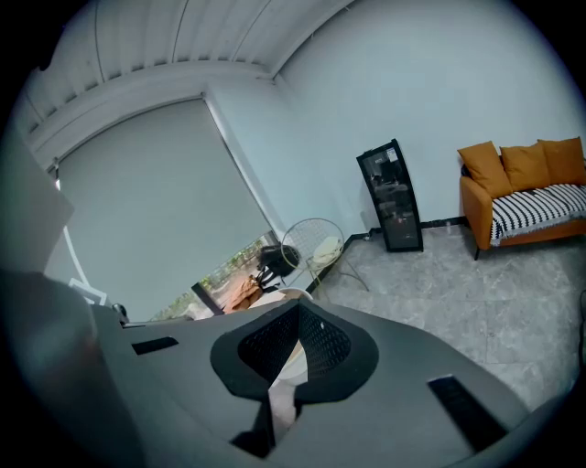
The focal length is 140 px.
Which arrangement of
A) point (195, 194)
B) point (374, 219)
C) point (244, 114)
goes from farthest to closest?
1. point (374, 219)
2. point (244, 114)
3. point (195, 194)

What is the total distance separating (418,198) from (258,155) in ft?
5.635

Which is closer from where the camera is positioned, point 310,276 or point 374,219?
point 310,276

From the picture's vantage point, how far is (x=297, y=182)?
4.648ft

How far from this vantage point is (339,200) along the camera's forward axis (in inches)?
71.12

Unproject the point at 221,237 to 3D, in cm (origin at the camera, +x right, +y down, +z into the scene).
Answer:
(-68.3, 3.0, 108.7)

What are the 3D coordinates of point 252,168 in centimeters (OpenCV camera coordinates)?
(-43.0, -57.8, 111.8)

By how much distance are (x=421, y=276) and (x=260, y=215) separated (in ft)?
5.071

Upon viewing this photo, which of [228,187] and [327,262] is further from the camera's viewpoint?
[228,187]

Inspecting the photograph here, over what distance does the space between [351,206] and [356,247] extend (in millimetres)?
559

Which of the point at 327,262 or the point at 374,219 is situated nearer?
the point at 327,262

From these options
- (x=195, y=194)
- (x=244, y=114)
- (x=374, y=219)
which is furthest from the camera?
(x=374, y=219)

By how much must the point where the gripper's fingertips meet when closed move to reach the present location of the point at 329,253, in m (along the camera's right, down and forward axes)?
(0.219, 0.096, 0.906)

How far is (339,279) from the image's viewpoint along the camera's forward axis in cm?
139.2

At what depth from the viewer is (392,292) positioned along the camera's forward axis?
0.925m

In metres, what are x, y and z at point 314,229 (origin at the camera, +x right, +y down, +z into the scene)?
(0.150, -0.042, 1.489)

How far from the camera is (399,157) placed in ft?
2.862

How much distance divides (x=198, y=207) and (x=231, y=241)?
1.345ft

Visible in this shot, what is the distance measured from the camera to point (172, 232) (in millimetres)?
844

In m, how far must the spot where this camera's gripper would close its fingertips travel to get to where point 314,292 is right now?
1.407

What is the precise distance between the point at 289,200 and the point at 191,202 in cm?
88.0

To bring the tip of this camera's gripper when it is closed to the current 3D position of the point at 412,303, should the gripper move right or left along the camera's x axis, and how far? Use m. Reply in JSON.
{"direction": "right", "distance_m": 0.786}

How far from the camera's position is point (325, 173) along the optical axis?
5.785 feet

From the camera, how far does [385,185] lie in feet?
3.484

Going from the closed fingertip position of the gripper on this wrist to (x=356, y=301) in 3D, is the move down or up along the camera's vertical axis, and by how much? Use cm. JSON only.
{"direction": "down", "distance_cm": 51.2}

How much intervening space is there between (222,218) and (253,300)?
0.748 m

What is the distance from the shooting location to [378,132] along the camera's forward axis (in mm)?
1126
